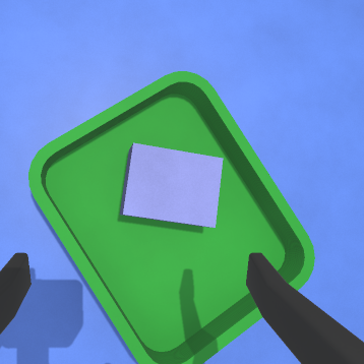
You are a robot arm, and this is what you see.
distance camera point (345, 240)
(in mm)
Approximately 254 mm
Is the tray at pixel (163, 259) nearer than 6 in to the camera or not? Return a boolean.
False
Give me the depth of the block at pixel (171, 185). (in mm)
Approximately 199 mm
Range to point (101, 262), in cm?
Approximately 20.5 cm
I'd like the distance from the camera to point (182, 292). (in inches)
Approximately 8.5 in
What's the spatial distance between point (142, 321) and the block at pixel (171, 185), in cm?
Approximately 8.6 cm
